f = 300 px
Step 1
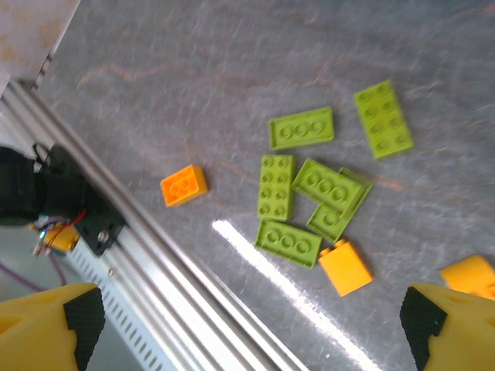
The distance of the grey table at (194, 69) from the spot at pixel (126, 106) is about 0.12m.
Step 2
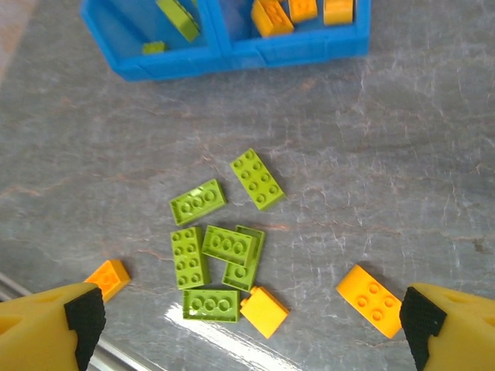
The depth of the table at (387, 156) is 0.31m.
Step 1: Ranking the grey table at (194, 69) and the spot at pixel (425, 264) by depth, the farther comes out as the grey table at (194, 69).
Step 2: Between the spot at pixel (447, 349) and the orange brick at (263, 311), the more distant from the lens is the orange brick at (263, 311).
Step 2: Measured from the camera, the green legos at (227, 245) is 0.33m away.
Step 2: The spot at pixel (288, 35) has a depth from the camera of 0.31m.
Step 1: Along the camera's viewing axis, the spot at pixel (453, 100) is 0.26m out.
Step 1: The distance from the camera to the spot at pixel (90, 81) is 0.47m.
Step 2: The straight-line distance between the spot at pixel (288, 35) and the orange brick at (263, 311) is 0.28m.
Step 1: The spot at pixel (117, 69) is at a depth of 0.45m.
